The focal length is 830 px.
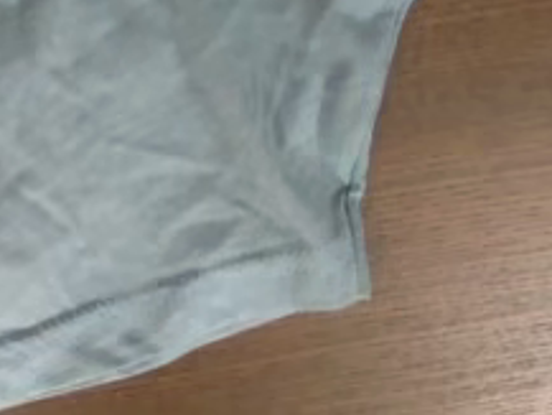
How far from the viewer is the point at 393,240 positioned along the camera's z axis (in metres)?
0.249

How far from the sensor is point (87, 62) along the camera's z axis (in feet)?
0.710

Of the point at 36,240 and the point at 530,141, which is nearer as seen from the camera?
the point at 36,240

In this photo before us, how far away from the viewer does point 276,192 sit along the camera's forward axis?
0.237 meters

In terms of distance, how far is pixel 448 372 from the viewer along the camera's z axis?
265 millimetres

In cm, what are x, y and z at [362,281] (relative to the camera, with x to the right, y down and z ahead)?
(2.3, 2.1, 25.0)

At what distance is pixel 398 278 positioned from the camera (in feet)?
0.829

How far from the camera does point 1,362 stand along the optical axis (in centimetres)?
23.3

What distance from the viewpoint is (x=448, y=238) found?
0.252m

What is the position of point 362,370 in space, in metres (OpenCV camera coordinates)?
(0.024, 0.049, 0.259)

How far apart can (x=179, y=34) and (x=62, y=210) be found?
0.189 feet

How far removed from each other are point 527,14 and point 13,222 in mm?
149

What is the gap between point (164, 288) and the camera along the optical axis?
23.8 centimetres

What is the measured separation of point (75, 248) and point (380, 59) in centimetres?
9.8

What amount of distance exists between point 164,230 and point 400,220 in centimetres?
6.7

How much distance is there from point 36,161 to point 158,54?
0.044 meters

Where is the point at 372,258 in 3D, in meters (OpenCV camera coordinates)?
(0.026, 0.015, 0.250)

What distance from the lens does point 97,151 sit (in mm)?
223
